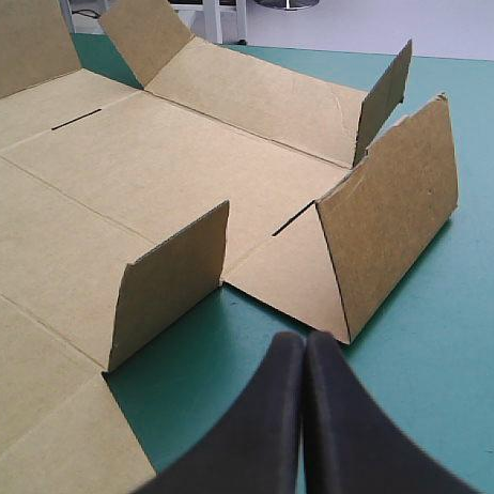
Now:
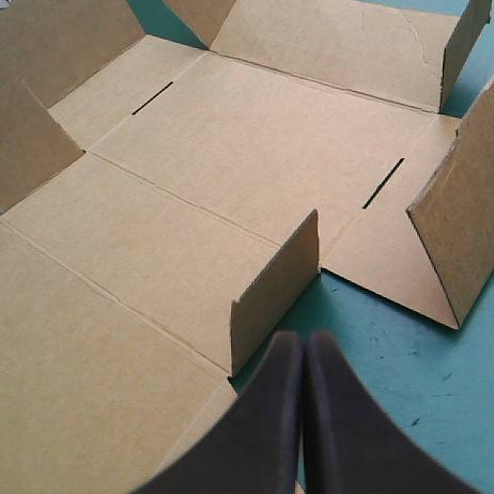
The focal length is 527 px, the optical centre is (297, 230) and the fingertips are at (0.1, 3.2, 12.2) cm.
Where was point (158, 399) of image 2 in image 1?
[16, 389]
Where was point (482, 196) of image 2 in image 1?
[384, 219]
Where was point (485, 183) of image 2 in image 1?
[387, 209]
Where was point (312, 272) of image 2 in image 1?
[214, 282]
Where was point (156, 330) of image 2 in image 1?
[31, 322]
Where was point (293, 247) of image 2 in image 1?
[201, 230]
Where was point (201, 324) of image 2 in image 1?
[83, 320]
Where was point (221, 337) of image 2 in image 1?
[104, 334]
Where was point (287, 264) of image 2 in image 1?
[191, 248]
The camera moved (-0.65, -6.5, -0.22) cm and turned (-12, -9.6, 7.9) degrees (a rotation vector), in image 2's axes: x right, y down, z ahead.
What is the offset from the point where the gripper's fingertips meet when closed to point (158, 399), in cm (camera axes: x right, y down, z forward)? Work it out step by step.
Same point in image 1: (16, 389)
Lens distortion: small
With the camera's turn undone = (16, 389) rotated by (12, 9.6, -7.9) degrees = (144, 295)
Disparity in y = 295 - 399 = -104 px
Pixels from centre = 295 - 230 = 65 px
Depth = (focal length * move down - pixels from centre * move ahead) / disparity = (527 * (-6.5) - 65 * (-0.22)) / (-104) = (-3425.5 - (-14.3)) / (-104) = -3411.2 / (-104) = 32.8 cm
Right of the camera = (x - centre x) * depth / focal length = (158 - 297) * 32.8 / 527 = -8.7 cm
Down from the camera = (y - centre y) * depth / focal length = (399 - 230) * 32.8 / 527 = 10.5 cm
Offset = (right, down, depth) - fingertips = (-8.7, 10.5, 32.8) - (0.1, 3.2, 12.2) = (-8.8, 7.3, 20.6) cm
Between the fingers? no
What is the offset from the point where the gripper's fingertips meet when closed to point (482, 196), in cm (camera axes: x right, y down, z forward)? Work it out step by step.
Same point in image 1: (384, 219)
Lens distortion: small
With the camera's turn undone = (384, 219) rotated by (12, 9.6, -7.9) degrees = (472, 84)
Disparity in y = 84 - 196 = -112 px
Pixels from centre = 84 - 230 = -146 px
Depth = (focal length * move down - pixels from centre * move ahead) / disparity = (527 * (-6.5) - (-146) * (-0.22)) / (-112) = (-3425.5 - 32.12) / (-112) = -3457.62 / (-112) = 30.9 cm
Right of the camera = (x - centre x) * depth / focal length = (482 - 297) * 30.9 / 527 = 10.8 cm
Down from the camera = (y - centre y) * depth / focal length = (196 - 230) * 30.9 / 527 = -2.0 cm
Offset = (right, down, depth) - fingertips = (10.8, -2.0, 30.9) - (0.1, 3.2, 12.2) = (10.7, -5.2, 18.7) cm
Between the fingers? no
